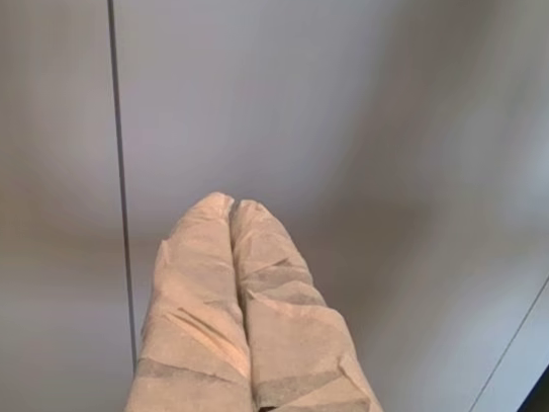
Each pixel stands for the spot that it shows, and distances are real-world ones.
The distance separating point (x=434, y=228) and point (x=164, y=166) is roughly 278 millimeters.
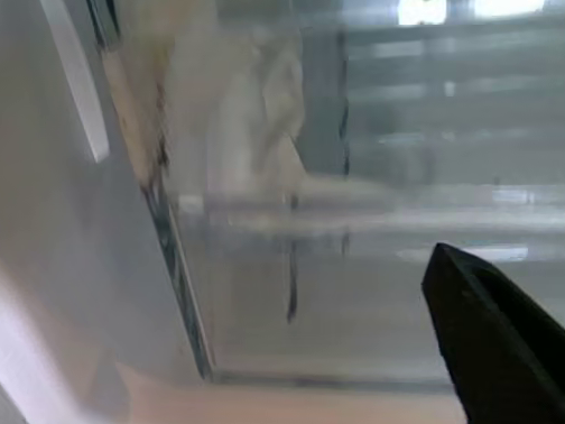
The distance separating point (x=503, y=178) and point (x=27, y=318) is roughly 125 millimeters.
